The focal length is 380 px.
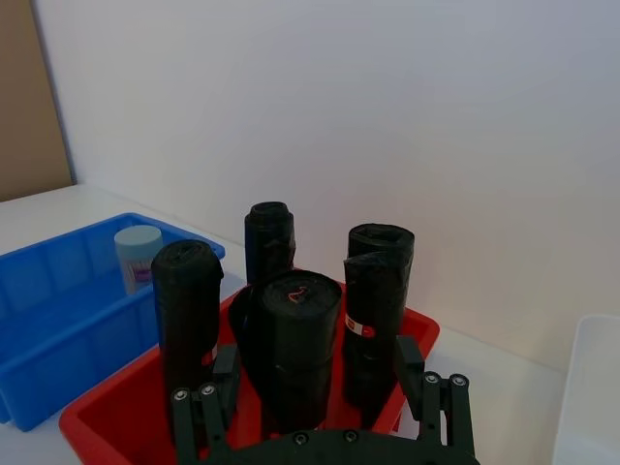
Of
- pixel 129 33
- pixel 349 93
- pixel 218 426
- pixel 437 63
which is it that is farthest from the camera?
pixel 129 33

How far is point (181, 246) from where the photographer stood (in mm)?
239

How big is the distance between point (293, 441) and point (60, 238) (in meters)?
0.426

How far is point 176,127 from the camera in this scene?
57.7cm

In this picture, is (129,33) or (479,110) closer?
(479,110)

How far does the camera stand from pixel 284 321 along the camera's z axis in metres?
0.191

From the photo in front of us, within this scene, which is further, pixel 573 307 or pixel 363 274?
pixel 573 307

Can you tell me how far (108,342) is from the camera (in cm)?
33.6

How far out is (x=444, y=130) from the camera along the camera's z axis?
0.370m

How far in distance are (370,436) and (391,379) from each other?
210mm

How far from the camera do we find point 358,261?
0.263m

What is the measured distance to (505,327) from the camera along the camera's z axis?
1.325 feet

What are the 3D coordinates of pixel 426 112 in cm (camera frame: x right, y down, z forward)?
(11.6, -11.8, 37.4)

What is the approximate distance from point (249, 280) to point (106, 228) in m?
0.256

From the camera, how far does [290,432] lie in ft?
0.723

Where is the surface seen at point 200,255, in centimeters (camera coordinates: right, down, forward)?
(-6.6, 1.4, 23.3)

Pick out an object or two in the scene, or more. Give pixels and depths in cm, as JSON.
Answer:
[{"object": "tub", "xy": [137, 254], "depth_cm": 41.0}]

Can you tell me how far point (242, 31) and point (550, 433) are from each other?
0.521 meters
